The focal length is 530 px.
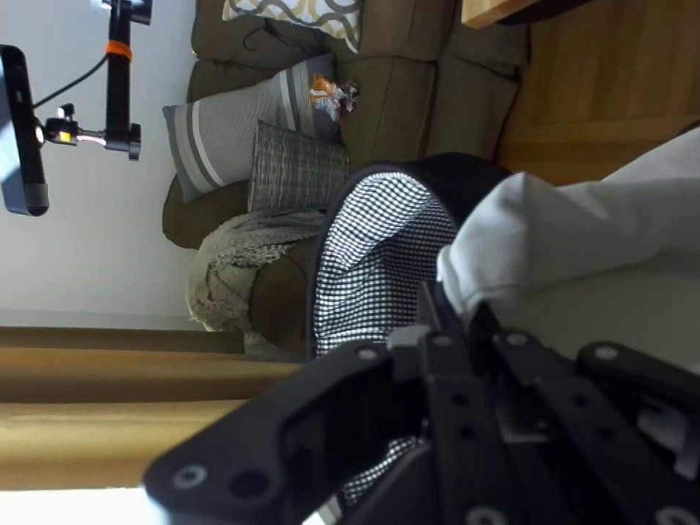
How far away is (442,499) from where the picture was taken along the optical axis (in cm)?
7.2

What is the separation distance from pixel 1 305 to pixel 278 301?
3.672 feet

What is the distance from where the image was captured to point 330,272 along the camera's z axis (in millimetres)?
648

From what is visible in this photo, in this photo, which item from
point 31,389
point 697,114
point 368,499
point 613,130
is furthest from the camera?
point 613,130

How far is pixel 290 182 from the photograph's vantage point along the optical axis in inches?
63.88

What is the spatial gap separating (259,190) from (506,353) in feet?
5.054

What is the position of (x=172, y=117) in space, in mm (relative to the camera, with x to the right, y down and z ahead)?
(-630, -516, 1900)

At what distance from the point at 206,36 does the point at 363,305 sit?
162.7cm

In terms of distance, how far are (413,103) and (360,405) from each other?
1518 millimetres

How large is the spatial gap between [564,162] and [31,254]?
1.835 m

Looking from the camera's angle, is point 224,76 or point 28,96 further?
point 224,76

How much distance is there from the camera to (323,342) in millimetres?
650

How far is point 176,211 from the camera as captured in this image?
6.607 feet

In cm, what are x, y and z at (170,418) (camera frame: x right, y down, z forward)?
(-29.8, 25.8, 88.5)

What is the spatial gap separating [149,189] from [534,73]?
4.671 feet

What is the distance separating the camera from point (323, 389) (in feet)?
0.351

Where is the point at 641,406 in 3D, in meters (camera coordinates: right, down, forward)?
(0.060, 0.030, 0.111)

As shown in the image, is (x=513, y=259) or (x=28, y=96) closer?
(x=513, y=259)

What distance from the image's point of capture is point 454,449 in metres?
0.084

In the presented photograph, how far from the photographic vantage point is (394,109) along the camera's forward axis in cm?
152.4

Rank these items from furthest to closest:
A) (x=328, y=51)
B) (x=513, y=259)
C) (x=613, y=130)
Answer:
(x=328, y=51), (x=613, y=130), (x=513, y=259)

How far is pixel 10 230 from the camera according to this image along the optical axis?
1879 millimetres

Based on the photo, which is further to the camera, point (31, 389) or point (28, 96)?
point (31, 389)
